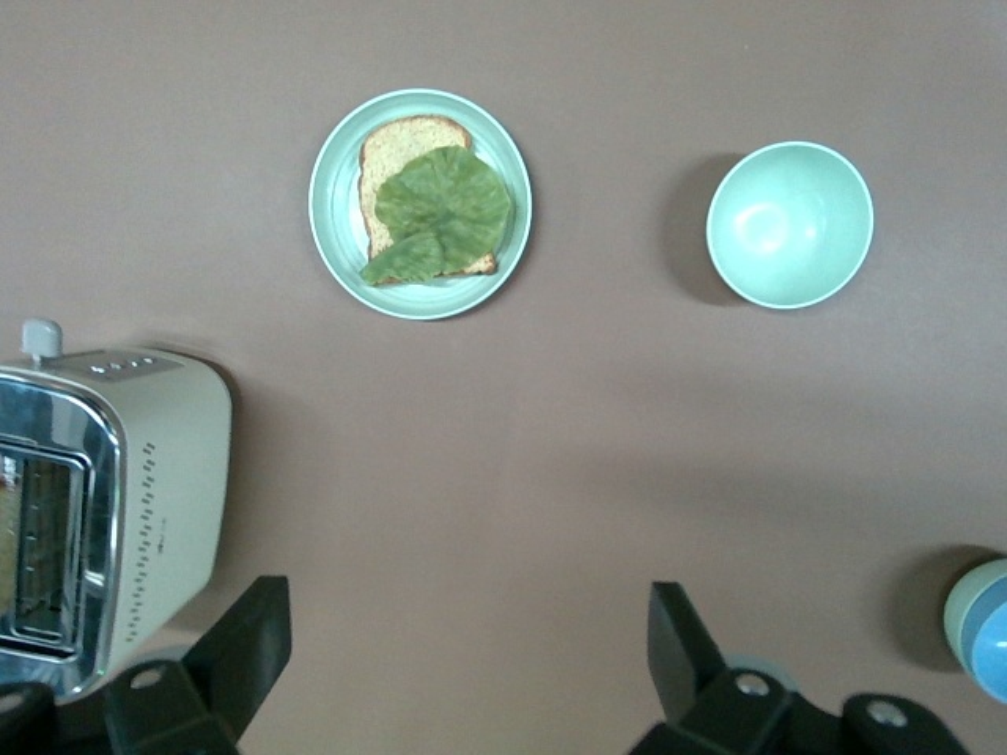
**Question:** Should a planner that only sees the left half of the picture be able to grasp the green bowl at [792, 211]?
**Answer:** no

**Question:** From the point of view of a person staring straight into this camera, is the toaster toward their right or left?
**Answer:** right

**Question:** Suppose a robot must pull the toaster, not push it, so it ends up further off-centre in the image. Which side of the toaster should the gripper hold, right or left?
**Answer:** left

